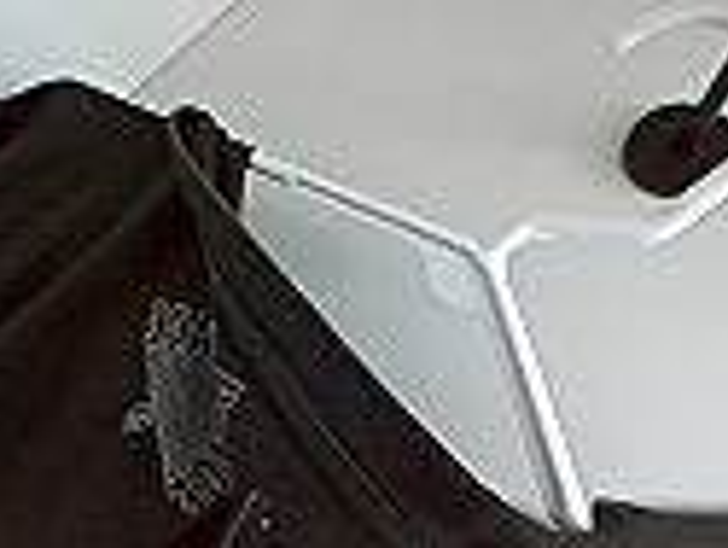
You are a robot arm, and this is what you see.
Prompt: in the picture how much farther away the surface at (329, 84) is than the surface at (393, 370)
In centimetres, please. Roughly is fine.
Response: 5cm

Prompt: in the picture how much farther away the surface at (544, 43) is than the dark peg at (678, 148)
In centimetres, please. Roughly is fine.
Response: 4cm

Prompt: in the picture how much farther away the surface at (334, 125) is than the surface at (713, 416)
In centimetres, please. Roughly is fine.
Response: 7cm

